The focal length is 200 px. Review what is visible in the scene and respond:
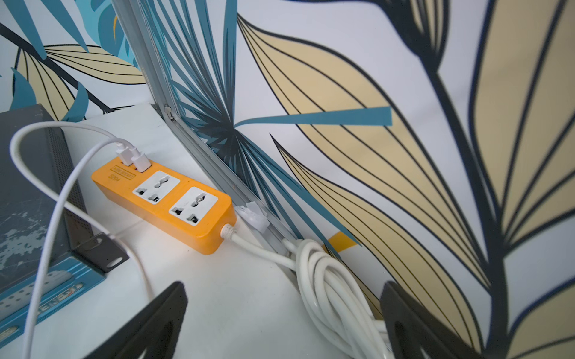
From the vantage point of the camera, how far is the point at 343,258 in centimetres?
20.4

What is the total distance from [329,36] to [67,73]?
48.2cm

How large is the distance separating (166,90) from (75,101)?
6.36 inches

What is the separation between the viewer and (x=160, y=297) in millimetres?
82

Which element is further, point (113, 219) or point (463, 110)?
point (113, 219)

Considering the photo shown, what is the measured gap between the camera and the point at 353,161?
142 mm

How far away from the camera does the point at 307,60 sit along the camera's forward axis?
5.23 inches

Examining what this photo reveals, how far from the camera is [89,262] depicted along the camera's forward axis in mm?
170

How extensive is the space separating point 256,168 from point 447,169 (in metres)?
0.203

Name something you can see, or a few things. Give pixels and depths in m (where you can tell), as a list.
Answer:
- grey network switch [28,186]
- orange power strip [165,199]: 0.201 m

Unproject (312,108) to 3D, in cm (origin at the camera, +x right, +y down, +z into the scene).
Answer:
(2.2, -4.7, 14.9)

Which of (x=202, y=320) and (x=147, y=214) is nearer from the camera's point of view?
(x=202, y=320)

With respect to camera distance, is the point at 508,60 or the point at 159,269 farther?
the point at 159,269

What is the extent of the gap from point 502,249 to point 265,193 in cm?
22.4

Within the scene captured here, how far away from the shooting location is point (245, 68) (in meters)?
0.192

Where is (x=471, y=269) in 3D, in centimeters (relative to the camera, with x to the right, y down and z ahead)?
(10.5, 4.8, 11.2)

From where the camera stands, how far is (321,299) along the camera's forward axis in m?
0.149

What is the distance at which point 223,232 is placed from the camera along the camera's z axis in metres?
0.195
